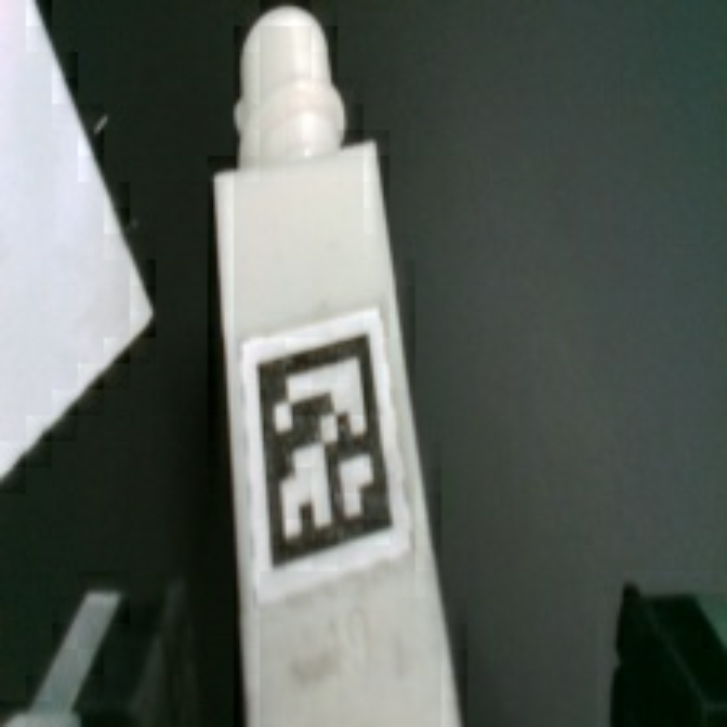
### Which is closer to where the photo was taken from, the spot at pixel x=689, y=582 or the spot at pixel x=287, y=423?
the spot at pixel x=287, y=423

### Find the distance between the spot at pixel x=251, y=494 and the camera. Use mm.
Somewhere near 81 mm.

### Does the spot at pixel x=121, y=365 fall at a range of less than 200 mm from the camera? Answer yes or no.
Yes.

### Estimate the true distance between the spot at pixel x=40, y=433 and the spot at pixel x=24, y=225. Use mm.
Straight line: 31 mm.

